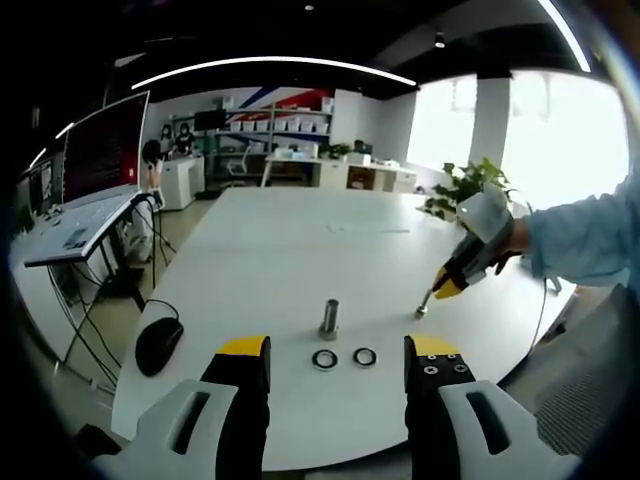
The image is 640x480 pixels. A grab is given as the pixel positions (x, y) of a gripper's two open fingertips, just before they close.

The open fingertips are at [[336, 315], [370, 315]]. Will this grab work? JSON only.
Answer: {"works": false, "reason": "finger_hits_object"}

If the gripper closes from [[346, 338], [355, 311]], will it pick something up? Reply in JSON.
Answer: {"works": false, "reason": "misses"}

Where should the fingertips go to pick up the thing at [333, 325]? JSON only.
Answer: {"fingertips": [[312, 311], [350, 321]]}

